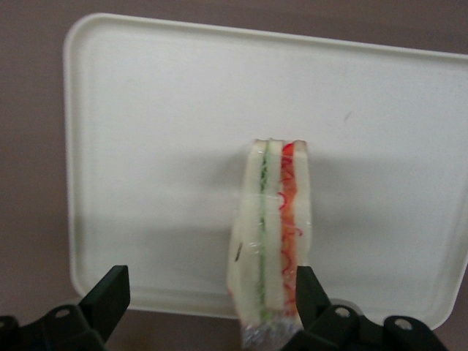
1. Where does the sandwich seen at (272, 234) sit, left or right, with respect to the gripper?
right
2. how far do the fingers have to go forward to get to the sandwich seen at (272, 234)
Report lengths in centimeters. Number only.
4.4
